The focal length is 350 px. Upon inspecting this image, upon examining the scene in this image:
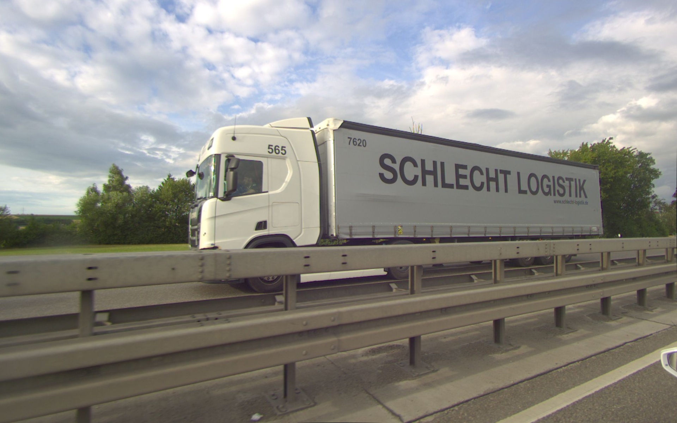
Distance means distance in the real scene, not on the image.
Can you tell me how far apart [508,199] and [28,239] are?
7507 centimetres

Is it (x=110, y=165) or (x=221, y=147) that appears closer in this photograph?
(x=221, y=147)

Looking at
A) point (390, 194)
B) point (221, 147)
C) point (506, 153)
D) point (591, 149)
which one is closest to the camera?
point (221, 147)

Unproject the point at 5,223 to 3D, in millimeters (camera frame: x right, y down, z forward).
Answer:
(-55580, 1491, 57450)

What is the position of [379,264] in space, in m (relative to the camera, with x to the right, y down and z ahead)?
(0.33, 0.42, 3.02)

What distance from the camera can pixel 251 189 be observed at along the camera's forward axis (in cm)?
754

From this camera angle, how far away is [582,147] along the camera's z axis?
112 ft

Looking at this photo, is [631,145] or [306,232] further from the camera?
[631,145]

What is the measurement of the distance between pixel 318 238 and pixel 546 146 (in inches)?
1414

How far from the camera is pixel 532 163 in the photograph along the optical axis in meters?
13.0

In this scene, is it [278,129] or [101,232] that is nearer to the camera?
[278,129]

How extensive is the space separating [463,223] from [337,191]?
183 inches

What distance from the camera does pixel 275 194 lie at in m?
7.71

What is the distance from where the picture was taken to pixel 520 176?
41.0 ft

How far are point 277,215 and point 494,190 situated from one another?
7.71m

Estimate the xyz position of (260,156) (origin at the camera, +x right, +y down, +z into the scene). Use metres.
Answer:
(-1.78, -1.22, 7.66)

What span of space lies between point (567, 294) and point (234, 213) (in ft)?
19.4

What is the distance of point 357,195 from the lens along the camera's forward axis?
8805mm

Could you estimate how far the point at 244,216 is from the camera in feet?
24.2

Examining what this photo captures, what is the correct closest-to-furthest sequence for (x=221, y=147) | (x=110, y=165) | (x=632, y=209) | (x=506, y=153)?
(x=221, y=147) < (x=506, y=153) < (x=632, y=209) < (x=110, y=165)

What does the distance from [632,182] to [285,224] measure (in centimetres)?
4813

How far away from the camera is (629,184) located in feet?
127

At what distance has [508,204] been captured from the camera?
12.0 meters
